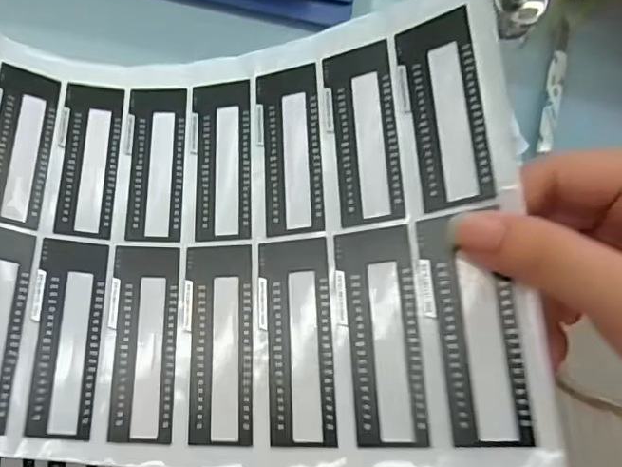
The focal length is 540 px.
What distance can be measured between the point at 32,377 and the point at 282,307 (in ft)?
0.350

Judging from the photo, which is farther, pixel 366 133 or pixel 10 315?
pixel 366 133

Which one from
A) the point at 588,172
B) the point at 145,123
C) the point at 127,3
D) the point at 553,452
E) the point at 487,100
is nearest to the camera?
the point at 553,452

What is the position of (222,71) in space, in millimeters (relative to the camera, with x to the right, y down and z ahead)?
(-48, -81, 287)

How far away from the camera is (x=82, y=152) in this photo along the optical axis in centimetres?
25.1

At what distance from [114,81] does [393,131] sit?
14.2 centimetres

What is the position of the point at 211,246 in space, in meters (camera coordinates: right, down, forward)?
(-0.046, 0.006, 0.241)

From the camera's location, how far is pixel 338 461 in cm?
20.0

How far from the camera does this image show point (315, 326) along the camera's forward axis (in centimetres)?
22.3

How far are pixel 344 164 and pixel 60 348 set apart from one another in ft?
0.480

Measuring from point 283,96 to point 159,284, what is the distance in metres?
0.110

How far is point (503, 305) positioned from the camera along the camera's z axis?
0.697 ft

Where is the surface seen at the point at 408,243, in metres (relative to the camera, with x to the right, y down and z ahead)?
(0.036, 0.006, 0.231)

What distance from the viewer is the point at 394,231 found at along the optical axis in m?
0.235

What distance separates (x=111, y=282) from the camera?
0.737ft

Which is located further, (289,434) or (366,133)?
(366,133)

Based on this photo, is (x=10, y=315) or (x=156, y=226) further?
(x=156, y=226)

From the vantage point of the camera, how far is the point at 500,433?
19.5 cm

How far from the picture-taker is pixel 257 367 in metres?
0.217

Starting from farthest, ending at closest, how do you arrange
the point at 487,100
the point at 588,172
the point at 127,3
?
the point at 127,3 > the point at 487,100 > the point at 588,172

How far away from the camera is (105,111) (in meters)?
0.266

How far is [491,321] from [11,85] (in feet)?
0.775

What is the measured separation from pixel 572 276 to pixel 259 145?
0.454 ft
